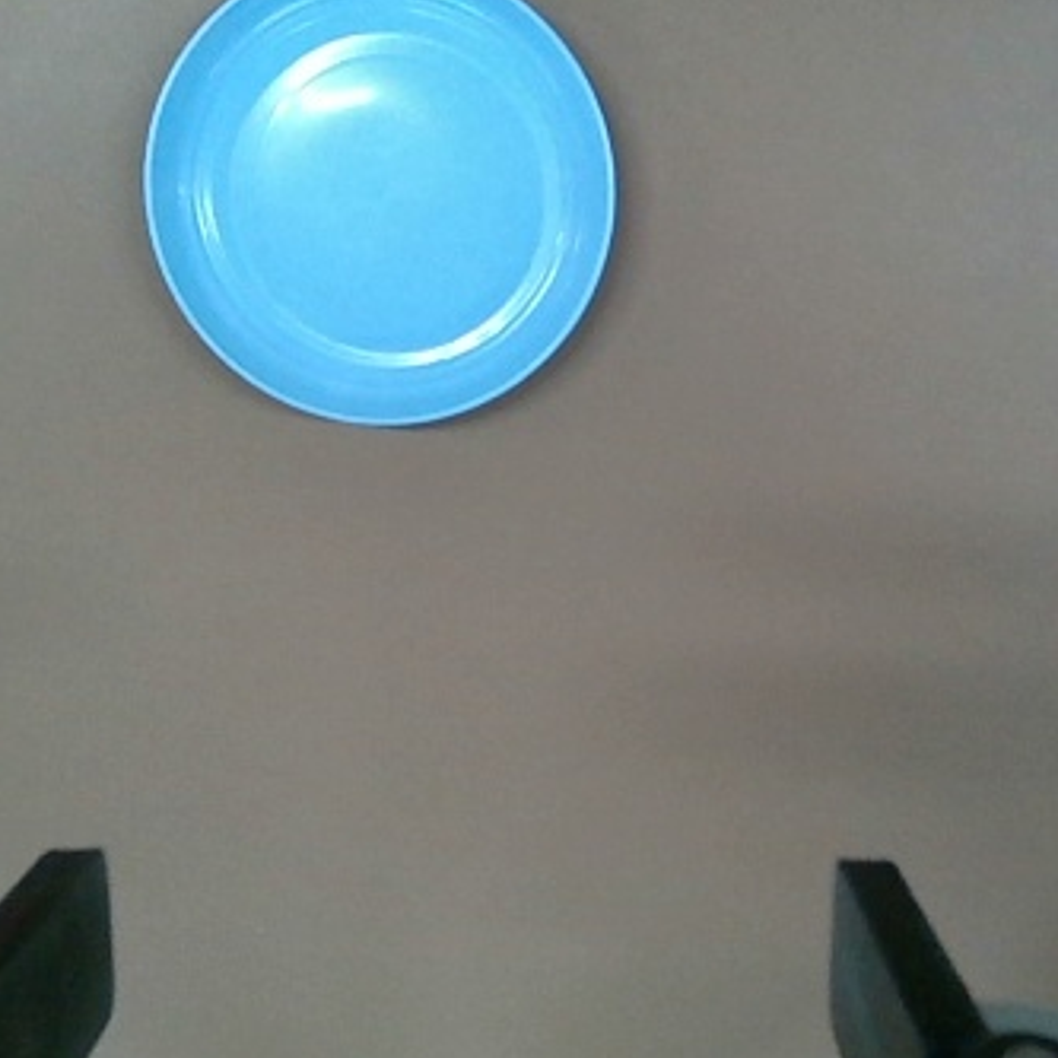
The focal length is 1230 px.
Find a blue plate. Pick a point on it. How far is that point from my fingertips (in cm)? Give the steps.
Where the fingertips would meet: at (483, 887), depth ≈ 16.4 cm
Blue plate: at (376, 147), depth ≈ 53.4 cm
Forward = object depth − fingertip depth = 53.4 − 16.4 = 37.0 cm
Right of the fingertips ≈ -7.1 cm
Down from the fingertips ≈ -18.7 cm
Straight-line distance = √(forward² + right² + down²) = √(37.0² + (-7.1)² + (-18.7)²) = 42.1 cm
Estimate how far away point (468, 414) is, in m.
0.563
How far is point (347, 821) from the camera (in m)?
0.601
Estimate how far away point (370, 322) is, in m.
0.547
